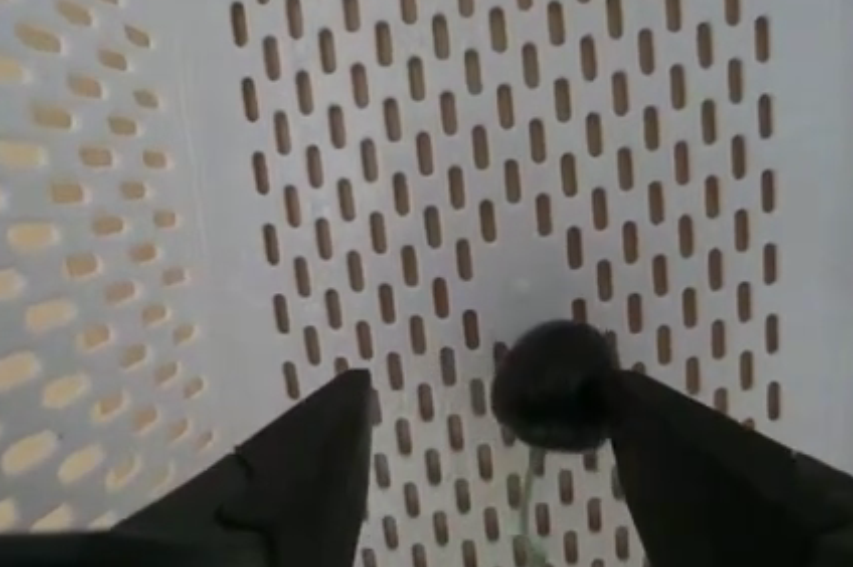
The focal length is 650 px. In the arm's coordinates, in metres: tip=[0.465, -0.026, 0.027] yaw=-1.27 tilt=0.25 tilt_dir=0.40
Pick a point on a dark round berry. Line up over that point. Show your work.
Dark round berry: pixel (554, 385)
Spot straight below the gripper: (495, 392)
Error right in the picture ≈ 0.010 m
Error up in the picture ≈ 0.002 m
Picture right, in the arm's axes = (cos(yaw), sin(yaw)) = (cos(-1.27), sin(-1.27)) = (0.296, -0.955)
Picture up, in the arm's axes = (-sin(yaw), cos(yaw)) = (0.955, 0.296)
Move = error right · picture right + error up · picture up = 0.010 · (0.296, -0.955) + 0.002 · (0.955, 0.296) = (0.005, -0.009) m
Goal = tip + move = (0.465, -0.026) + (0.005, -0.009) = (0.470, -0.035) m
Distance to move = √(0.005² + (-0.009)²) = 0.010 m
Lined up before the move (within 0.02 m)? 0.010 < 0.02, so yes
